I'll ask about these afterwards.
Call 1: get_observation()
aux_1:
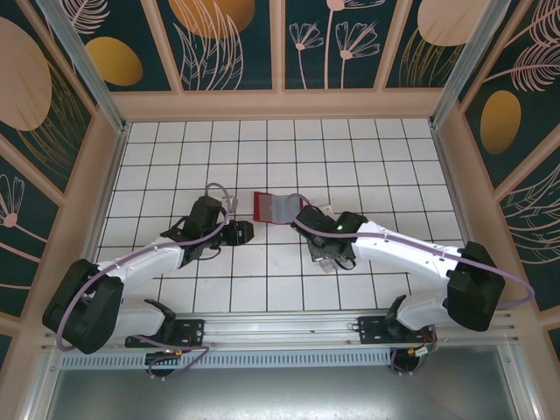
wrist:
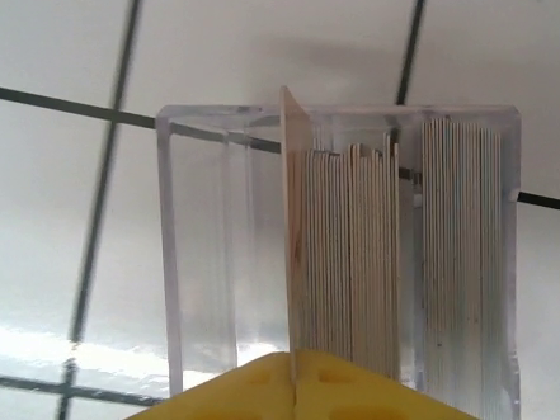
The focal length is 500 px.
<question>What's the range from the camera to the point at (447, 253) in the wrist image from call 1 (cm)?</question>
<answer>17.7</answer>
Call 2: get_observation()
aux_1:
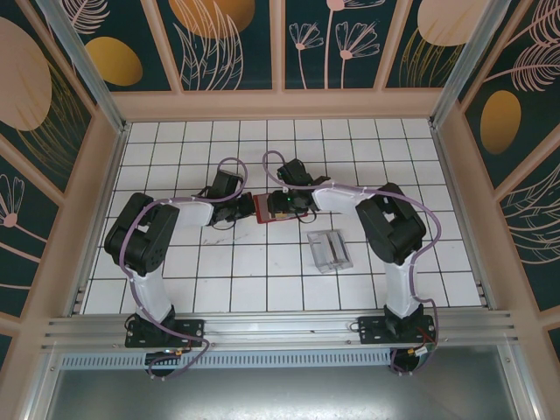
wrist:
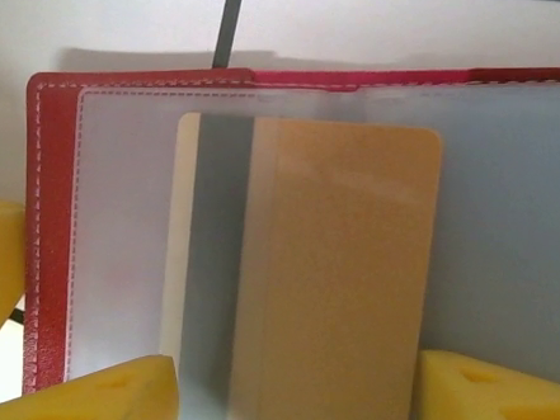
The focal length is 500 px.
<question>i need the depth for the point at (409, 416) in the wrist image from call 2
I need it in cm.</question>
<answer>9.3</answer>
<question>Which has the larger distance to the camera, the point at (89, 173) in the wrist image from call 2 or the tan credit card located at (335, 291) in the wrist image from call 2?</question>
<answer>point at (89, 173) in the wrist image from call 2</answer>
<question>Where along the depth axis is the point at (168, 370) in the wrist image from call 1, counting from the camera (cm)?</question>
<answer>18.4</answer>
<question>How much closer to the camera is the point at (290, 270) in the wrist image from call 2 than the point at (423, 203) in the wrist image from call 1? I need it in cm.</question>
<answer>8.1</answer>
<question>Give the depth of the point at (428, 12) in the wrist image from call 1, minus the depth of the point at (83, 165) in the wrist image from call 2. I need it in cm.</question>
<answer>6.2</answer>
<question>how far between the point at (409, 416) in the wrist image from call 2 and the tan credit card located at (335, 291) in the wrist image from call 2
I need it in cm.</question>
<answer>2.7</answer>
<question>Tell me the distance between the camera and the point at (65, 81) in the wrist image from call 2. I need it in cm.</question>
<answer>11.9</answer>
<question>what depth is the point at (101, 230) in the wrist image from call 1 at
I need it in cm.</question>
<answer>17.7</answer>
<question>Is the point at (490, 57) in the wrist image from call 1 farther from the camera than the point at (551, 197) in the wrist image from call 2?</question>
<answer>yes</answer>
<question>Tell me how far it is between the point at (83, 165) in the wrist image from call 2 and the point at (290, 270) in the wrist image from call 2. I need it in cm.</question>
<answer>5.9</answer>
